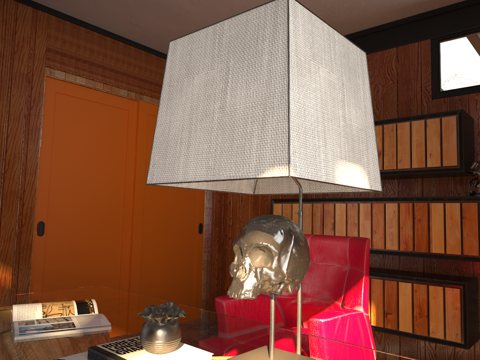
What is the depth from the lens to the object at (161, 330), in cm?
103.9
